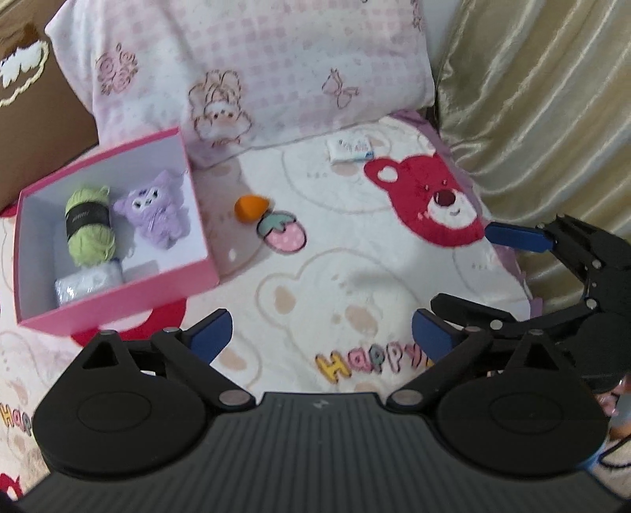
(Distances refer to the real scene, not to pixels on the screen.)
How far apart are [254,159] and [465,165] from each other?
669 millimetres

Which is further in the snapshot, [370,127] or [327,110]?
[370,127]

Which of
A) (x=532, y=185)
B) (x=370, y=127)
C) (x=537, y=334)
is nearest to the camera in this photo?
(x=537, y=334)

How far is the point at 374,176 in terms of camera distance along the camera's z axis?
1.661ft

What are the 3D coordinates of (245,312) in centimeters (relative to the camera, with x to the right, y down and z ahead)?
(-9.7, 9.1, 37.6)

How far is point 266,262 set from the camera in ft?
1.348

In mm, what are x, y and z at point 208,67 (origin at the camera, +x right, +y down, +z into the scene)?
(-167, -267, 367)

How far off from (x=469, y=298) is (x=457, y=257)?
75mm

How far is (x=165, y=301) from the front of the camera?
0.345 metres

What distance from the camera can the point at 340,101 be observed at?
18.97 inches

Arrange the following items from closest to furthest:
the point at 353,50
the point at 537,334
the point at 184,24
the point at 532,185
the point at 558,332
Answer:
the point at 537,334 < the point at 558,332 < the point at 184,24 < the point at 353,50 < the point at 532,185

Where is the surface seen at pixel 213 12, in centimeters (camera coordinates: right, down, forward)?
(-15.5, -34.0, 31.4)

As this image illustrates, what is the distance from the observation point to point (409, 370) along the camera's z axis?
37.1 centimetres

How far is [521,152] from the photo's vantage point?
2.026ft

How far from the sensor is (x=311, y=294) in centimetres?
40.1

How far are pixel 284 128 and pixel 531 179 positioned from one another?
0.642 m

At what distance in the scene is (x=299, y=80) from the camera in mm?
433

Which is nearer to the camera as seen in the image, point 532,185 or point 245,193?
point 245,193

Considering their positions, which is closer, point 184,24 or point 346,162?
point 184,24

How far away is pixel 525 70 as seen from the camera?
0.551m

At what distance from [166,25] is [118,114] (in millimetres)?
153

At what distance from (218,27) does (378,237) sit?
1.357 ft

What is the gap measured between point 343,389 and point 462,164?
77.0 centimetres
